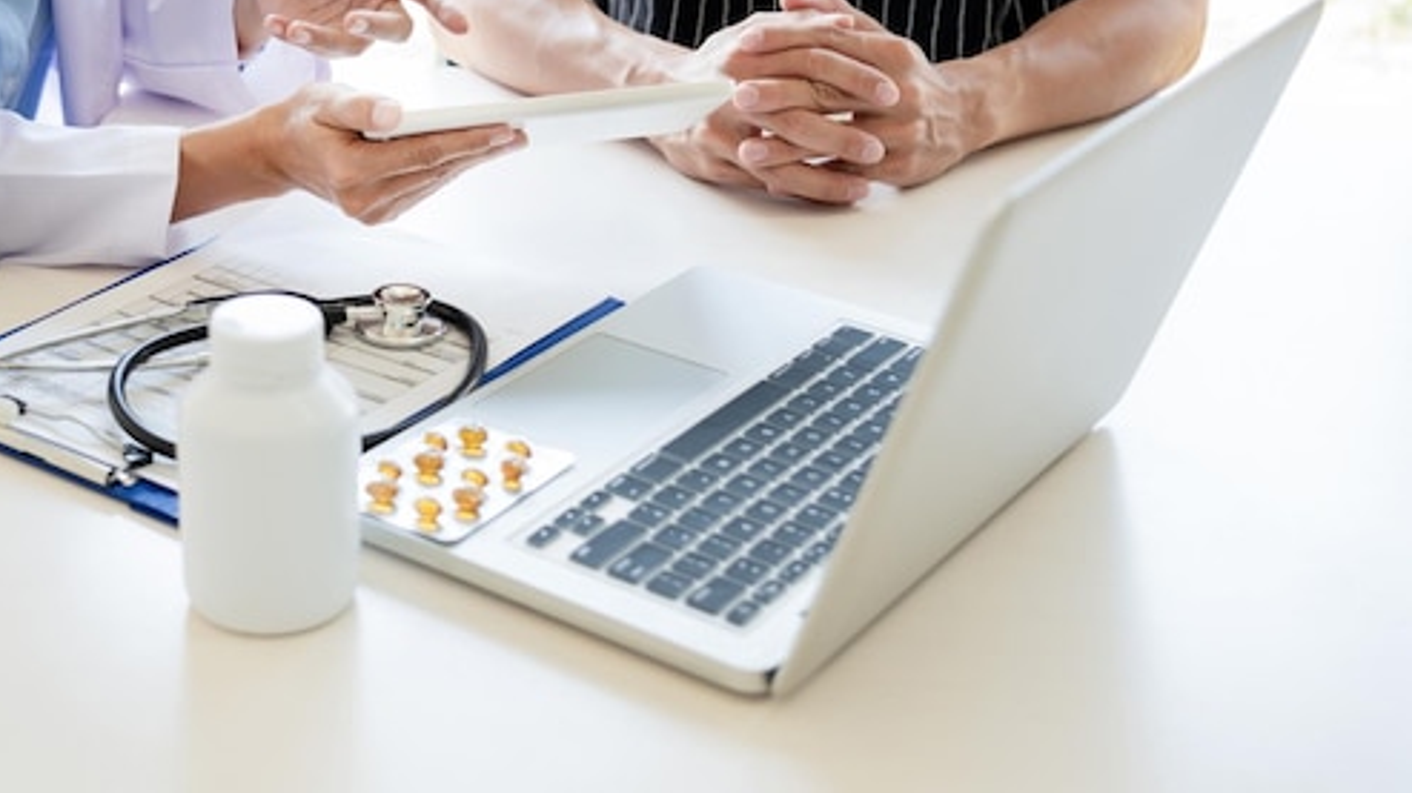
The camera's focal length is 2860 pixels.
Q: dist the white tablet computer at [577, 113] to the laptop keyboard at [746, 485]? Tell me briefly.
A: About 21 cm, straight-line.
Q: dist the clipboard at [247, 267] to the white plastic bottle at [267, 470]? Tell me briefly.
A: About 34 cm, straight-line.
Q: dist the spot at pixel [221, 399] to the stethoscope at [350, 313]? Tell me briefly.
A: About 25 cm, straight-line.
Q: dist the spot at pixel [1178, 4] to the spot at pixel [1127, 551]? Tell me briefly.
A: About 58 cm, straight-line.
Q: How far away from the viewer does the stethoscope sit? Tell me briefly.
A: Looks like 124 cm.
